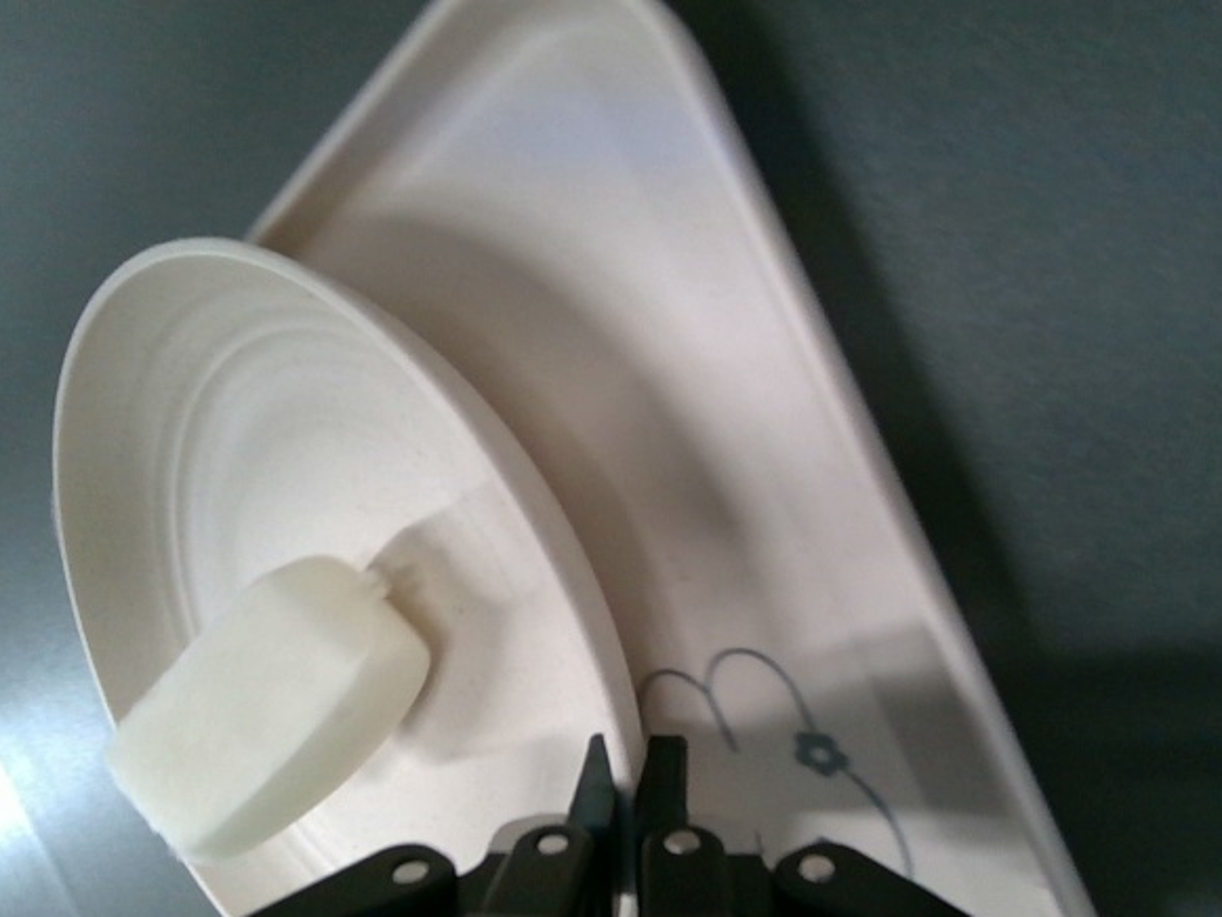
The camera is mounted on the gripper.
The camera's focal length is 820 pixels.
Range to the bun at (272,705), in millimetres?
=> 177 mm
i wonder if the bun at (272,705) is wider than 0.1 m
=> no
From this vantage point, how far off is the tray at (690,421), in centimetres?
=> 14.2 cm
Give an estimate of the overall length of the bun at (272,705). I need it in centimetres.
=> 7.1 cm
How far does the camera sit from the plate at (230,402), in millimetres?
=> 200 mm
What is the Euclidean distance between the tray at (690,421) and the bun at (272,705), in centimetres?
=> 11.3 cm
